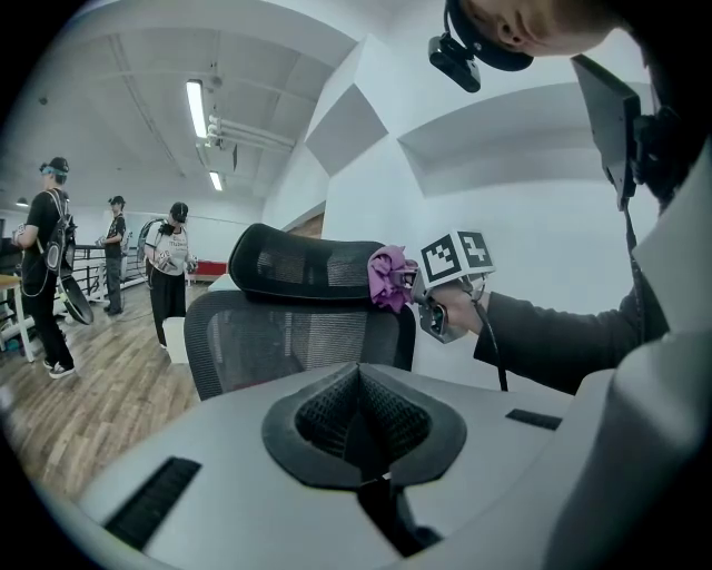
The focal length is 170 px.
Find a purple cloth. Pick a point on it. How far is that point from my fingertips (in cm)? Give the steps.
Where the fingertips would meet: pixel (367, 357), depth ≈ 11.0 cm
Purple cloth: pixel (389, 258), depth ≈ 35.5 cm
Ahead = object depth - fingertip depth = 35.5 - 11.0 = 24.5 cm
Right of the fingertips ≈ 6.6 cm
Down from the fingertips ≈ -10.2 cm
Distance = sqrt(ahead^2 + right^2 + down^2) = sqrt(24.5^2 + 6.6^2 + (-10.2)^2) = 27.3 cm
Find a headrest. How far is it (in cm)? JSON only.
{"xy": [273, 262], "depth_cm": 31.6}
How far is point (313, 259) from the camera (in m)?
0.38
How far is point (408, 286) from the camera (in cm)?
30.7
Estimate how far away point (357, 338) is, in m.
0.44
